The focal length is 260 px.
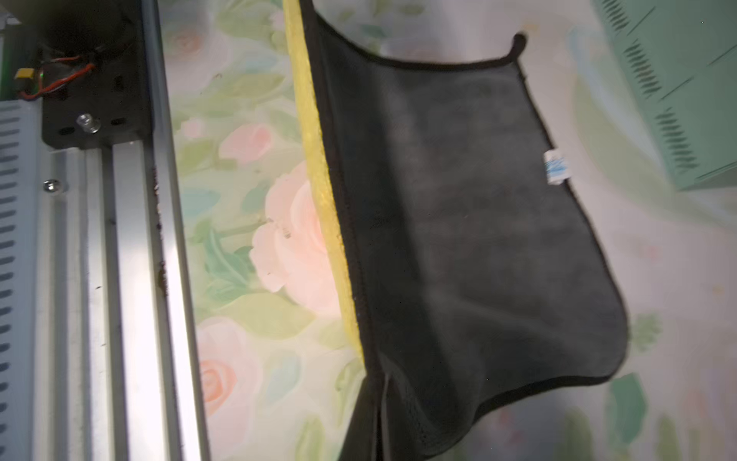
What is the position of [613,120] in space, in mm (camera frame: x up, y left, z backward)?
(112, -246, -263)

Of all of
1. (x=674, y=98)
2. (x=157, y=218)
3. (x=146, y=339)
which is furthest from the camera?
(x=674, y=98)

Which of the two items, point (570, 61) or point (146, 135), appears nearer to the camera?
point (146, 135)

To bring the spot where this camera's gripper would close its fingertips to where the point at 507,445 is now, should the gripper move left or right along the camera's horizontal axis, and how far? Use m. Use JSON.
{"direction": "right", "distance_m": 0.092}

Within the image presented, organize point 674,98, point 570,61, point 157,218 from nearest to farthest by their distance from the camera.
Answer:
1. point 157,218
2. point 674,98
3. point 570,61

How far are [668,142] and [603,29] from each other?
0.482 feet

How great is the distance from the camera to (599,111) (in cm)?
26.4

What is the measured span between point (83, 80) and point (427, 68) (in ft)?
0.953

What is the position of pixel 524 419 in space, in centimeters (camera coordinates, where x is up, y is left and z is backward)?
(-11.8, -10.7, -18.1)

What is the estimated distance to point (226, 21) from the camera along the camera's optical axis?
25.3cm

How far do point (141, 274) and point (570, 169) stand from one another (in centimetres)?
36.4

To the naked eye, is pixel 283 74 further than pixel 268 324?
Yes

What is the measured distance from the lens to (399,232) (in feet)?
0.675

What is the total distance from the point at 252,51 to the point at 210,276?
20.0 cm

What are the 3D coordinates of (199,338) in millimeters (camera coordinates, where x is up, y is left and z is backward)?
(-64, 119, -177)

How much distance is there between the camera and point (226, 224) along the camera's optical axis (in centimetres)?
19.9

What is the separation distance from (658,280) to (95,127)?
470mm

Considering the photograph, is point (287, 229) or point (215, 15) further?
point (215, 15)

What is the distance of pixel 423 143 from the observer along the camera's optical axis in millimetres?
231

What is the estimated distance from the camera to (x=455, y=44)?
26.9 centimetres

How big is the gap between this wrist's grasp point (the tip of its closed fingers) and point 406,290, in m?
0.104

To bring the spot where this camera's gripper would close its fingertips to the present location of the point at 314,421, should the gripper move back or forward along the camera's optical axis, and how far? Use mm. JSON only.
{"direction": "forward", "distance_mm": 75}

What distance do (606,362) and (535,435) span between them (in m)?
0.078

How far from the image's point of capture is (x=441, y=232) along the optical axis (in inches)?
8.21

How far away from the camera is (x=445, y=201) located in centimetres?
21.6

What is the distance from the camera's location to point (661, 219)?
0.775 ft

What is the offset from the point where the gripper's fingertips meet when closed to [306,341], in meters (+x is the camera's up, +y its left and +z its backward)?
(-0.017, 0.047, -0.087)
